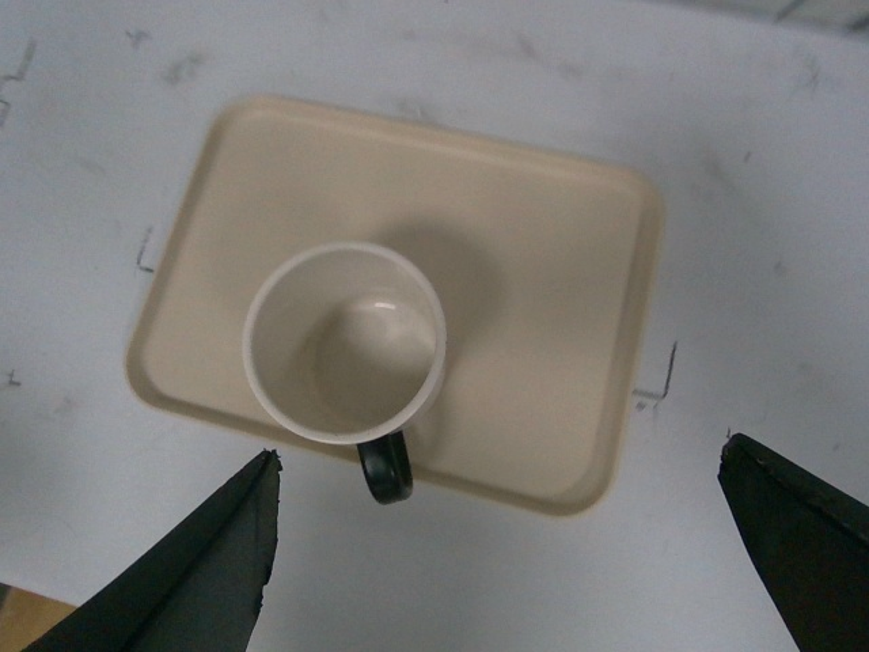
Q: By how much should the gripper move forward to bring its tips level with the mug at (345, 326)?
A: The mug at (345, 326) is 21.8 cm ahead.
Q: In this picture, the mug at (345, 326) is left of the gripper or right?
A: Left for the mug at (345, 326).
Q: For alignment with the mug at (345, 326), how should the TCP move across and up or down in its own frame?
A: Move 6.4 cm left and 9.6 cm down.
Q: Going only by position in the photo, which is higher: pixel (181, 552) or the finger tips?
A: In the photo, the finger tips appear higher than pixel (181, 552).
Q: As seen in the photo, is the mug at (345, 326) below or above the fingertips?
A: In the photo, the mug at (345, 326) is above the fingertips.
